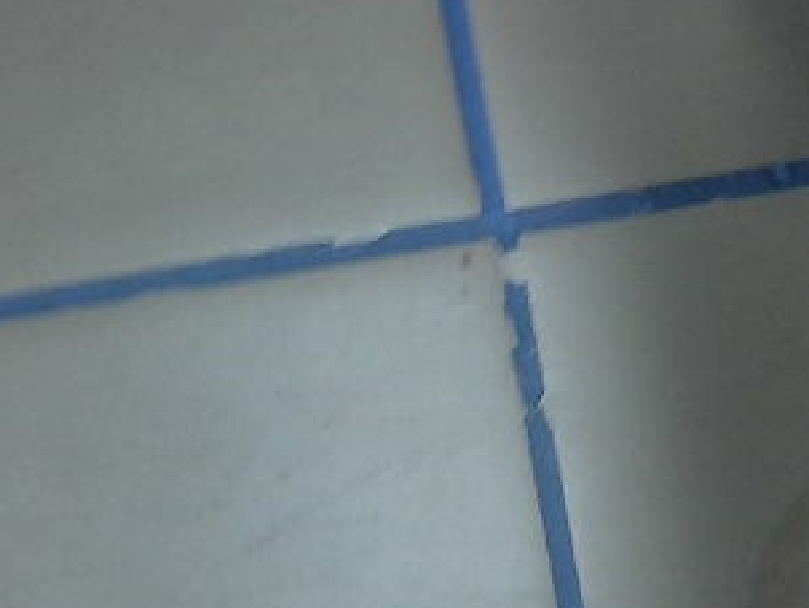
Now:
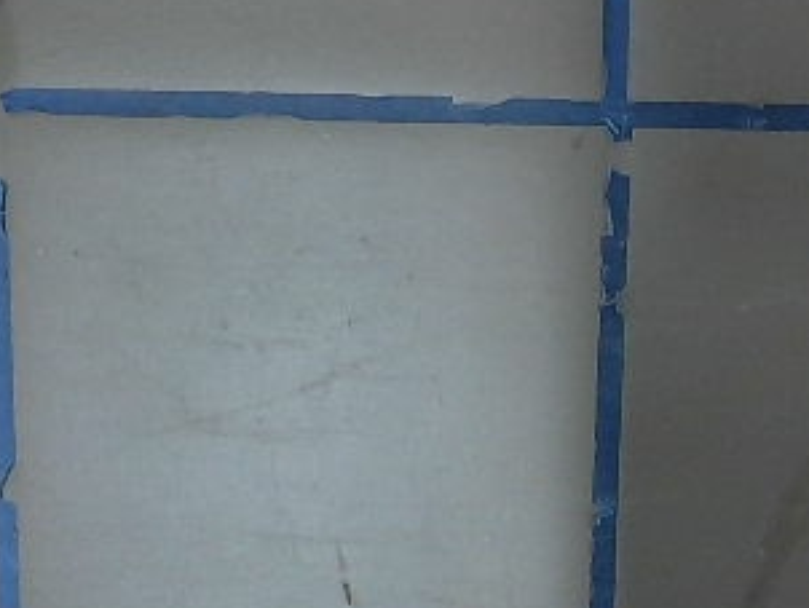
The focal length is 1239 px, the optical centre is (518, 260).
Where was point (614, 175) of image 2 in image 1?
[510, 285]
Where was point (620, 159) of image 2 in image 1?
[513, 269]
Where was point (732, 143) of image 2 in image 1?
[622, 231]
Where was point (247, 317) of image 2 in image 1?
[181, 489]
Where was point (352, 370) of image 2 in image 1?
[292, 524]
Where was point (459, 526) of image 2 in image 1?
out of view
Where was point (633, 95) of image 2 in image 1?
[512, 203]
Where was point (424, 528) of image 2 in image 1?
out of view
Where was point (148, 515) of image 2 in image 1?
out of view
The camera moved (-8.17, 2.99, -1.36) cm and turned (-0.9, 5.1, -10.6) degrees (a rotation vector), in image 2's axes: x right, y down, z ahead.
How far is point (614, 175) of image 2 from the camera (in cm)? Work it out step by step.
Match in image 1: (510, 285)
Lens distortion: small
Without the rotation = (510, 285) rotated by (0.9, -5.1, 10.6) degrees = (397, 254)
Shift in x = 397 - 614 = -217 px
Pixels from centre = 397 - 518 = -121 px
Depth = (focal length · move right - pixels from centre · move ahead) / shift = (1239 · (-8.17) - (-121) · (-1.36)) / (-217) = (-10122.63 - 164.56) / (-217) = -10287.19 / (-217) = 47.4 cm
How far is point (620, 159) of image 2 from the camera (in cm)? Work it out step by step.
Match in image 1: (513, 269)
Lens distortion: small
Without the rotation = (513, 269) rotated by (0.9, -5.1, 10.6) degrees = (403, 238)
Shift in x = 403 - 620 = -217 px
Pixels from centre = 403 - 518 = -115 px
Depth = (focal length · move right - pixels from centre · move ahead) / shift = (1239 · (-8.17) - (-115) · (-1.36)) / (-217) = (-10122.63 - 156.4) / (-217) = -10279.03 / (-217) = 47.4 cm
